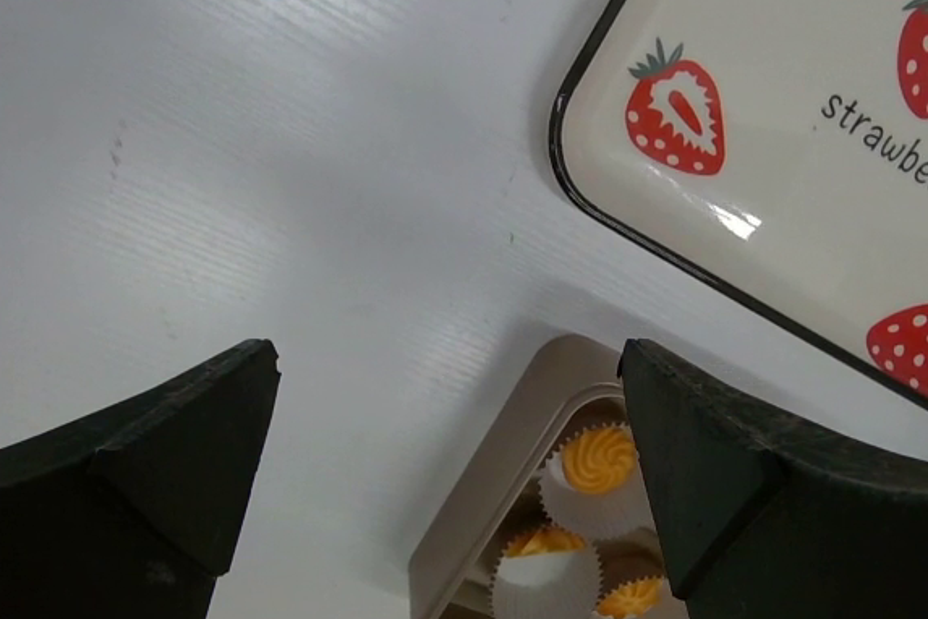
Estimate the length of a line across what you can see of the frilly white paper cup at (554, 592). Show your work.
Real size ≈ 6.2 cm
Edges: (492, 601), (599, 587)
Size in pixels = √((599 − 492)² + (601 − 587)²) = 108 px
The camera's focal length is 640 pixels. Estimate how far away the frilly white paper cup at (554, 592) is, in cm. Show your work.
Depth = focal length × real size / size in pixels = 640 × 6.2 / 108 = 36.7 cm
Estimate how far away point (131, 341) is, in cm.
30.1
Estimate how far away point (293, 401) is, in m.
0.32
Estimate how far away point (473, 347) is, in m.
0.33
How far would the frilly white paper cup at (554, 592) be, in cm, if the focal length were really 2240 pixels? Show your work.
Depth = focal length × real size / size in pixels = 2240 × 6.2 / 108 = 128.6 cm
